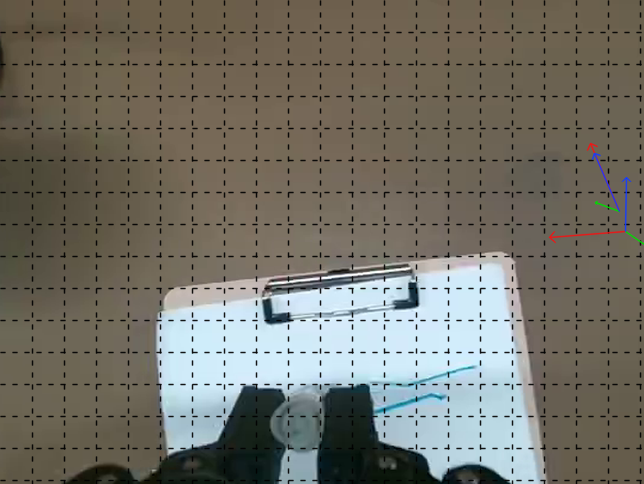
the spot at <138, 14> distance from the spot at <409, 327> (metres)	0.280
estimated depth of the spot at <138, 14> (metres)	0.328
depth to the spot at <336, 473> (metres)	0.105
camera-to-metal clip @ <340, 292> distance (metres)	0.287
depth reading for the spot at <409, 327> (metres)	0.282
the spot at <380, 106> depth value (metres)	0.313
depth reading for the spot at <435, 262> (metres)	0.292
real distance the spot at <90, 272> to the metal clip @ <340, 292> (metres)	0.159
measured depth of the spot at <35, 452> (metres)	0.277
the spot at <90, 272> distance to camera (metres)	0.296
